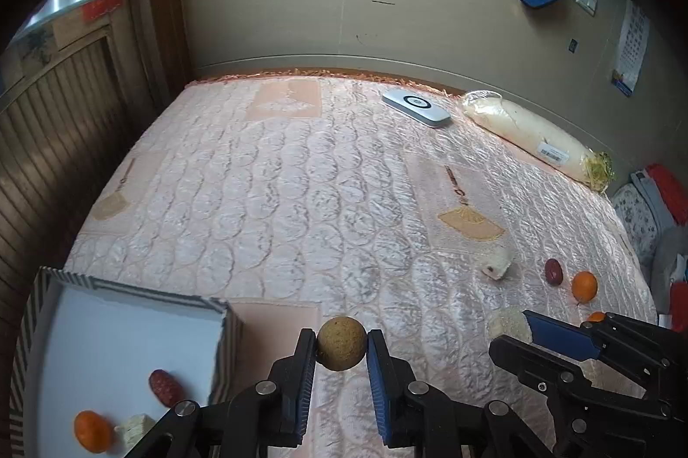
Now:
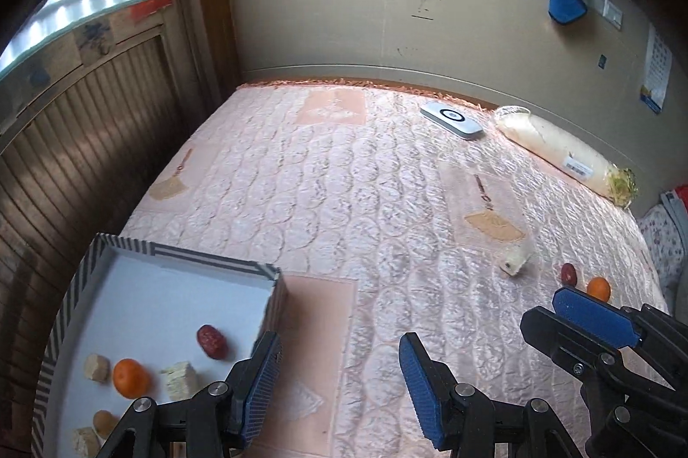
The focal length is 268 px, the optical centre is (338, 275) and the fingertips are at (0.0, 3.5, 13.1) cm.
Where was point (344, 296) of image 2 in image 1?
[307, 323]
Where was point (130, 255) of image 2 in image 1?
[75, 288]
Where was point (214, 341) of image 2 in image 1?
[168, 389]
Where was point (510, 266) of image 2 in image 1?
[493, 270]
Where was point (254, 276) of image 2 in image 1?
[202, 310]
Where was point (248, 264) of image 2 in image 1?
[193, 299]
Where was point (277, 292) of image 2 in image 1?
[228, 332]
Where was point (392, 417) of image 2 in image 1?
[376, 454]
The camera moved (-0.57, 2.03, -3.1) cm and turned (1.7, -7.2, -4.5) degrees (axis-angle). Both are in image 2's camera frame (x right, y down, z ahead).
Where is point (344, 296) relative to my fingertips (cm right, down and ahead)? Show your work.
Match in image 1: (307, 323)
Lens distortion: small
Corrected for the turn = (307, 323) rotated by (-1.7, 7.2, 4.5) degrees = (337, 330)
Parallax in y = 330 - 296 = 34 px
Pixels from centre = 330 - 275 = 55 px
Depth = (focal length × move down - pixels from centre × move ahead) / parallax = (268 × 2.03 - 55 × (-3.1)) / 34 = (544.04 - (-170.5)) / 34 = 714.54 / 34 = 21.0 cm
Right of the camera = (x - centre x) × depth / focal length = (344 - 338) × 21.0 / 268 = 0.5 cm
Down from the camera = (y - centre y) × depth / focal length = (296 - 275) × 21.0 / 268 = 1.6 cm
Offset = (right, down, depth) - fingertips = (0.5, 1.6, 21.0) - (0.0, 3.5, 13.1) = (0.5, -1.9, 7.9) cm
Would the fingertips close on that exact spot? no
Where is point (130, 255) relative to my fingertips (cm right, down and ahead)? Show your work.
Match in image 1: (75, 288)
Lens distortion: too large to triangulate
Estimated depth ≈ 21.7 cm
Right of the camera ≈ -21.8 cm
Down from the camera ≈ -2.1 cm
Offset = (right, down, depth) - fingertips = (-21.8, -2.1, 21.7) - (0.0, 3.5, 13.1) = (-21.8, -5.6, 8.6) cm
Would the fingertips close on that exact spot? no
